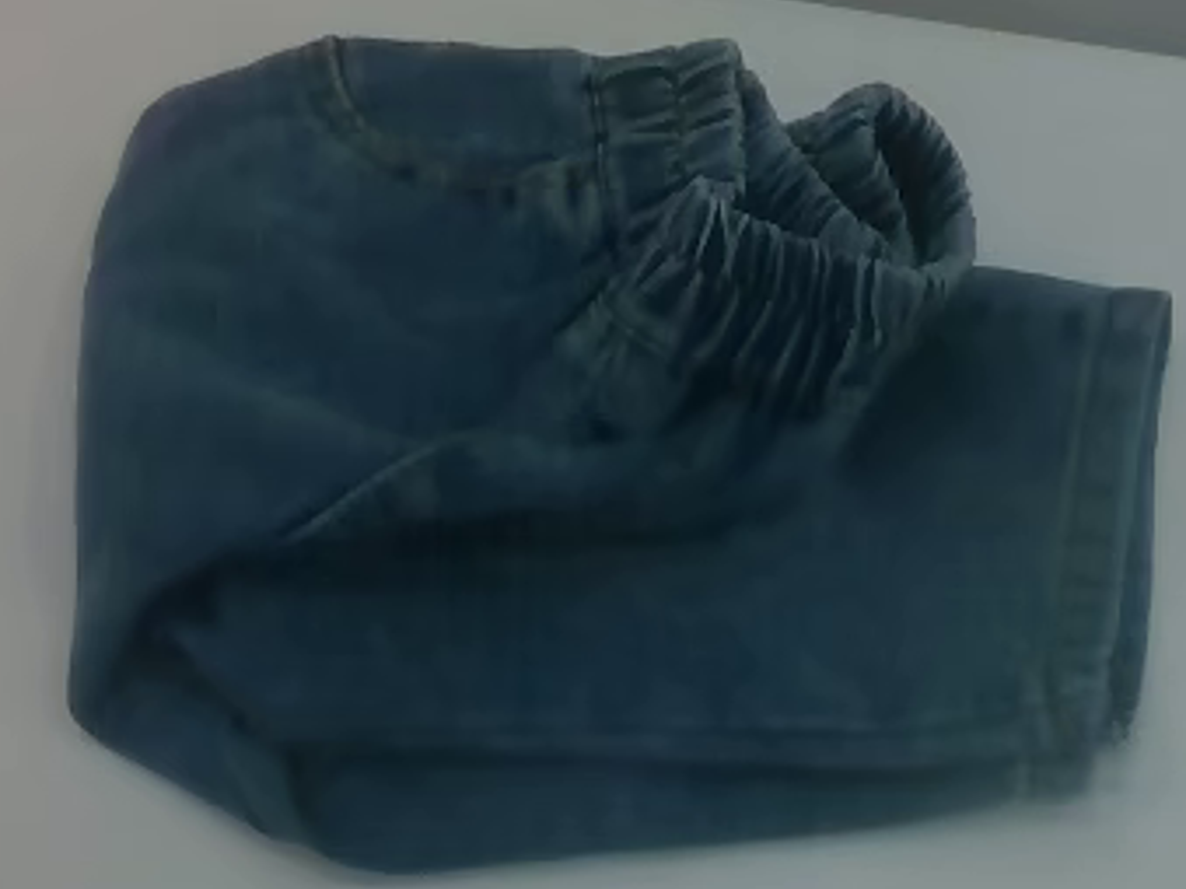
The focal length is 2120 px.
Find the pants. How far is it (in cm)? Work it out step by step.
Pixel: (586, 554)
Edge pixels: (77, 453), (1151, 464)
Apparent size = √((1151 - 77)² + (464 - 453)²) = 1074 px
Physical size ≈ 29.5 cm
Distance = focal length · physical size / apparent size = 2120 · 29.5 / 1074 = 58.2 cm
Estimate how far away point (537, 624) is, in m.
0.545
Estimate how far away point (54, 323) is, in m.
0.653
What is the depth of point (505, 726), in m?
0.533
